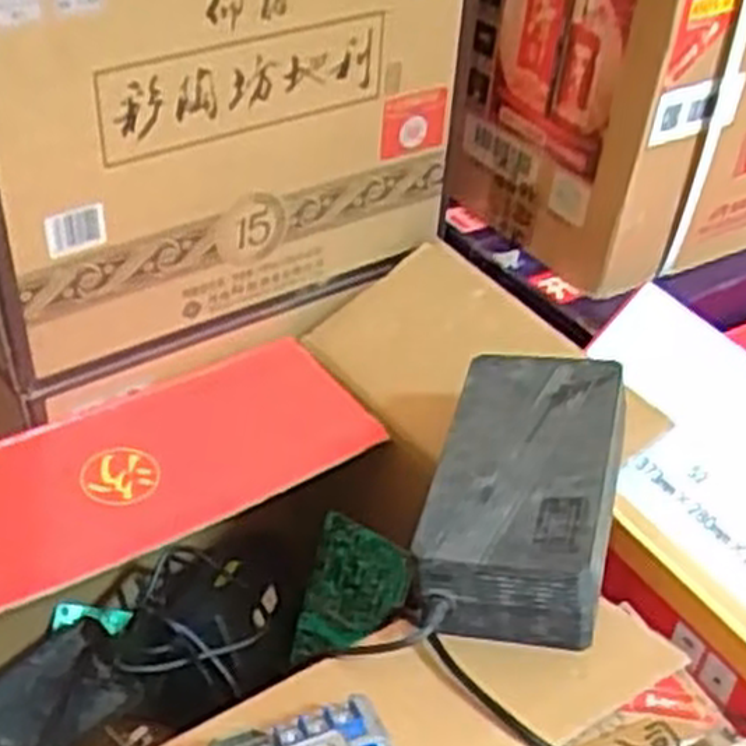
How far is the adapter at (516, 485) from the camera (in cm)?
67.8
